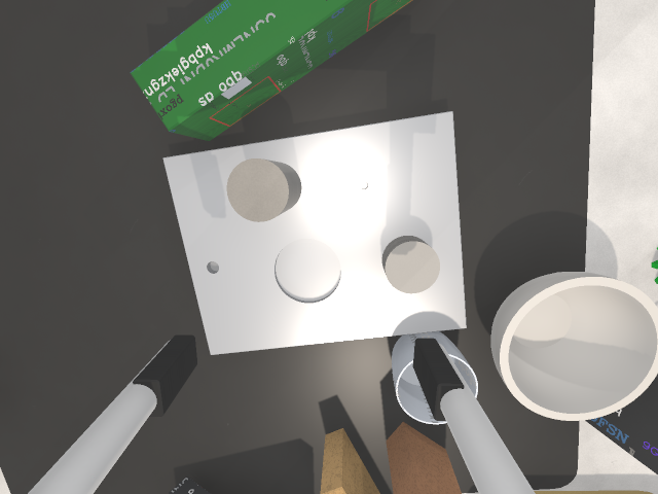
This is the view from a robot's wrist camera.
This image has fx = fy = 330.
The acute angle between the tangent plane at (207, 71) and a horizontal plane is 0 degrees.
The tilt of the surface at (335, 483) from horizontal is 89 degrees.
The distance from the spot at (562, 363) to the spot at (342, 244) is 16.7 centimeters.
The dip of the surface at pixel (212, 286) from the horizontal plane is 0 degrees.
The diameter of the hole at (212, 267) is 0.8 centimeters.
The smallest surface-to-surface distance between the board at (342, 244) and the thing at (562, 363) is 1.5 centimeters.
